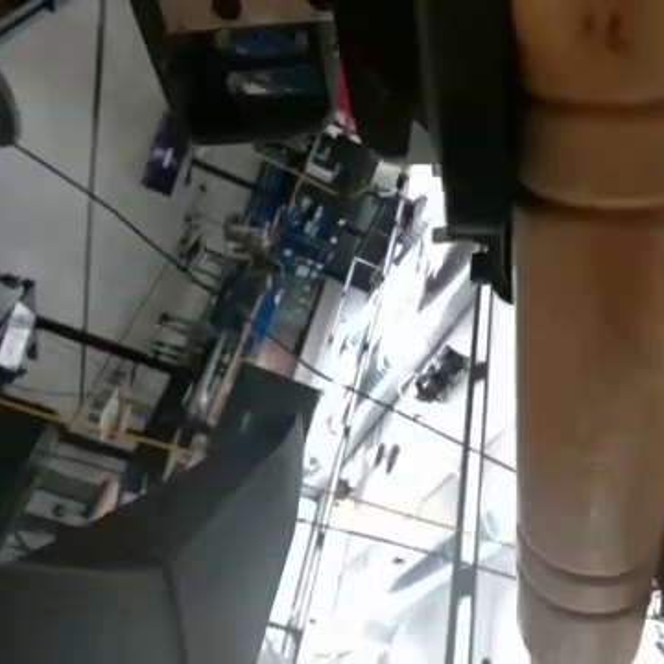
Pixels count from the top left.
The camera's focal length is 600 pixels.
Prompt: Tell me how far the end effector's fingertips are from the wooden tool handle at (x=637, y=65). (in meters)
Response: 0.080 meters.

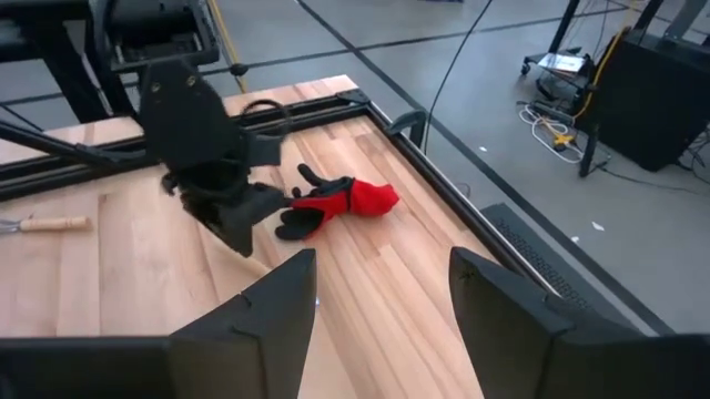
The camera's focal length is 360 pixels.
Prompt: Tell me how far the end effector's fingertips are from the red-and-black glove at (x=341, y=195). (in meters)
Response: 0.440 meters.

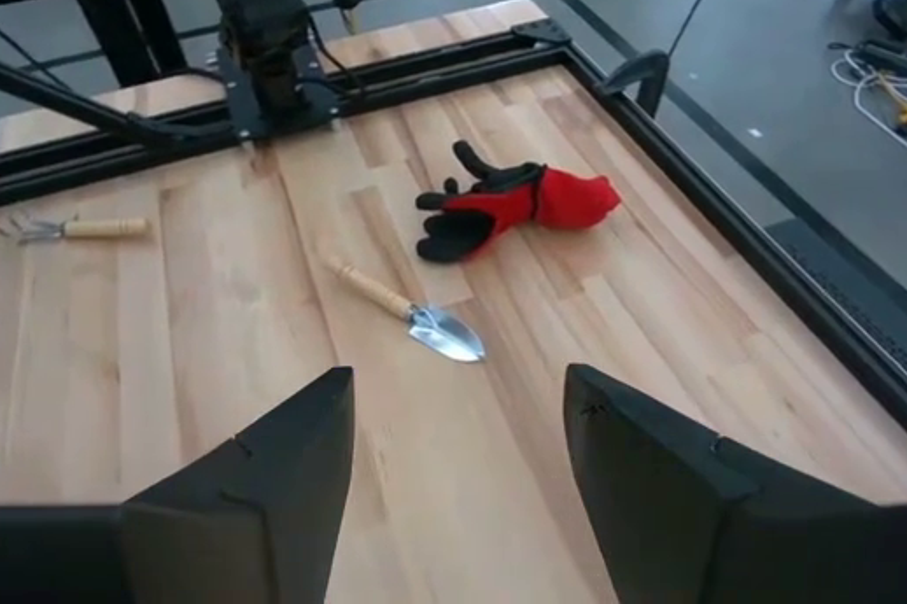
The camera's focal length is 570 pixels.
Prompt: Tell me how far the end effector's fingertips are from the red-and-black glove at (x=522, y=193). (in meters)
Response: 0.444 meters.

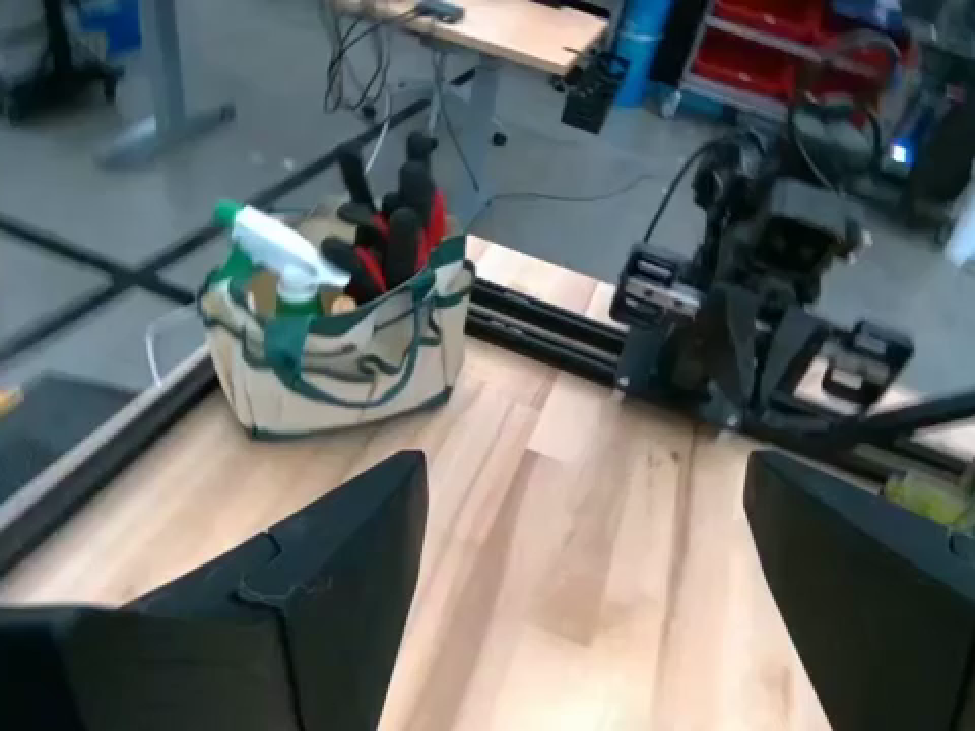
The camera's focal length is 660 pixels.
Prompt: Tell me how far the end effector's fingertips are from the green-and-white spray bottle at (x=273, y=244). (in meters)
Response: 0.381 meters.

